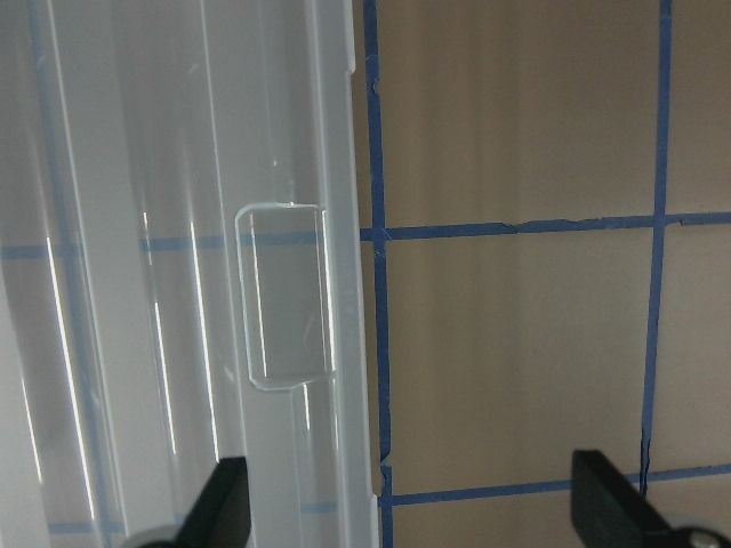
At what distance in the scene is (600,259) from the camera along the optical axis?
0.452 metres

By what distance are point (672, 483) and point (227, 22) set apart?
1.831 ft

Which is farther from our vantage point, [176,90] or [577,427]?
[577,427]

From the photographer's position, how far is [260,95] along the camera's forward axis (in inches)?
15.93

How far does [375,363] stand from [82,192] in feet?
0.879

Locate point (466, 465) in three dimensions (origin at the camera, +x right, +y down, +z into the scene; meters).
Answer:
(0.089, 0.172, 0.477)

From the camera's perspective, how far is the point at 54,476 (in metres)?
0.445

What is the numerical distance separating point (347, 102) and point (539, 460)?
0.355 metres

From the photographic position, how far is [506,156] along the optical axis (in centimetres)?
42.9

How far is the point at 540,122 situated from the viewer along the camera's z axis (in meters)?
0.426

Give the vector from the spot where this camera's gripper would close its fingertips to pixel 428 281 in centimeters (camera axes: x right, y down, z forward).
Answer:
(3.9, -5.1, 28.2)

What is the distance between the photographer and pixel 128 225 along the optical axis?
1.358 feet

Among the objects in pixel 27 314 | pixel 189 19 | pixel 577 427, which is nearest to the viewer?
pixel 189 19

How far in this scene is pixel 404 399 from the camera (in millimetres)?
460

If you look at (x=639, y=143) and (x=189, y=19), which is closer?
(x=189, y=19)

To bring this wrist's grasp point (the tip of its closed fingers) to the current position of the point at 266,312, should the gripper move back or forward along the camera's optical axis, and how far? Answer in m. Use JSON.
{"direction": "forward", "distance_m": 0.276}

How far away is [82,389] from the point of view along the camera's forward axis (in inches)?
17.09

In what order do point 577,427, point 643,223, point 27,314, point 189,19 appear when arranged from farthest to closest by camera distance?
point 577,427 > point 643,223 > point 27,314 > point 189,19

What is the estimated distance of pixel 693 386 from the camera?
1.579 ft

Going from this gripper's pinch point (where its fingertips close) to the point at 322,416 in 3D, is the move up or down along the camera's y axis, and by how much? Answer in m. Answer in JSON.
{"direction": "down", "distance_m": 0.065}

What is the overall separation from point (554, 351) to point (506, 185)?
15.1 cm

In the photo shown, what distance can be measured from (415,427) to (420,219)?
18.2 cm

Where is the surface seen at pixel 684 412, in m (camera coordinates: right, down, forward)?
(0.291, 0.127, 0.486)

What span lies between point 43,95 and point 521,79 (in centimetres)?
36.2

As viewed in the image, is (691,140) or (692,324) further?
(692,324)

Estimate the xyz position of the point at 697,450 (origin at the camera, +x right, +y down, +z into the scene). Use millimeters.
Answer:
(308, 165, 494)

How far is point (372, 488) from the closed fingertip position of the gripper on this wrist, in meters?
0.341
